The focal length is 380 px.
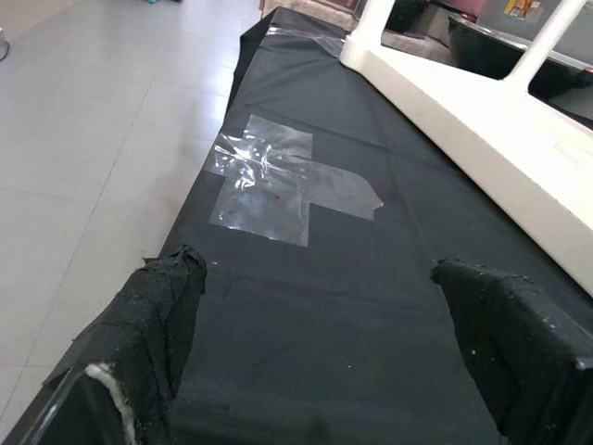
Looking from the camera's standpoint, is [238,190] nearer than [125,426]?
No

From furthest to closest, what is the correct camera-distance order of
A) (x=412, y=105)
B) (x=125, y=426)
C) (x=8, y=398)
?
(x=8, y=398) > (x=412, y=105) > (x=125, y=426)

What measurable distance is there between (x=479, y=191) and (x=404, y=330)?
0.218 meters

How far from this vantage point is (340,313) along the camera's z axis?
0.182 m

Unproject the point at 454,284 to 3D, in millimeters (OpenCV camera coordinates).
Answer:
(39, 15, 96)

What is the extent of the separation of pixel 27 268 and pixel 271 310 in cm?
99.1

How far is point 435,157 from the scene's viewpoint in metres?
0.379

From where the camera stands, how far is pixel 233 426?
0.421 feet

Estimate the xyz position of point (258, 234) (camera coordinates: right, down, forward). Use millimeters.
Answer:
(-23, 6, 207)

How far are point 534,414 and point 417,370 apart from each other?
11.1cm

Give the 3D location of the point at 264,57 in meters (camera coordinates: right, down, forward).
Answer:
(-0.043, -0.196, 0.443)

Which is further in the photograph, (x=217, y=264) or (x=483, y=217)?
(x=483, y=217)

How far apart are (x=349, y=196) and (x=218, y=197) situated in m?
0.096

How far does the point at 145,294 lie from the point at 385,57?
1.680 ft

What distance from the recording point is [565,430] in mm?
61

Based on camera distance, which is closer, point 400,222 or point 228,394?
point 228,394

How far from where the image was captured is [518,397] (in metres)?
0.071

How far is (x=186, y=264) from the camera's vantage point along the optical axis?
90 mm

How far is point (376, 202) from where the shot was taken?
273mm

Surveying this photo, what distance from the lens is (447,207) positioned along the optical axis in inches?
12.06

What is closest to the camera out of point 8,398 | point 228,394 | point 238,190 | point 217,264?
point 228,394

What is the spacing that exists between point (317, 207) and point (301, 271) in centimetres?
6.1

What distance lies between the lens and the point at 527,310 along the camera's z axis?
7.0cm
